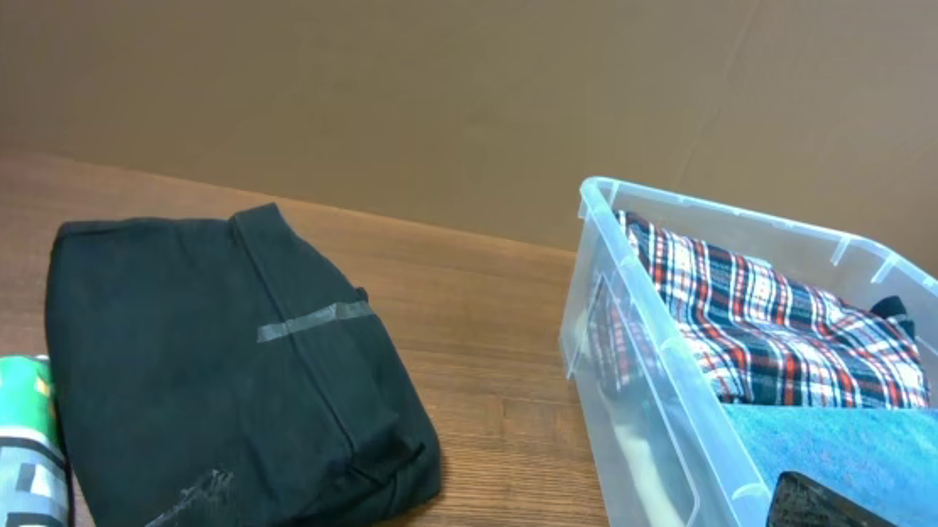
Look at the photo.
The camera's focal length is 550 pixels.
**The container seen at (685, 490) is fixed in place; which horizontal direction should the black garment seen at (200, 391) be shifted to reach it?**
right

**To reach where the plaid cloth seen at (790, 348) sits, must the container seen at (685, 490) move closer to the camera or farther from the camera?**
farther

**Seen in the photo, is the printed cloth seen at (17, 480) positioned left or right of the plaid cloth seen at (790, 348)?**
left

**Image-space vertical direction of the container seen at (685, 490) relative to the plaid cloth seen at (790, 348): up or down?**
down

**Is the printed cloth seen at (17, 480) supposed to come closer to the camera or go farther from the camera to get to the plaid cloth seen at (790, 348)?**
farther

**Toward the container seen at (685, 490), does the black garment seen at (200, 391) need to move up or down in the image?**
down

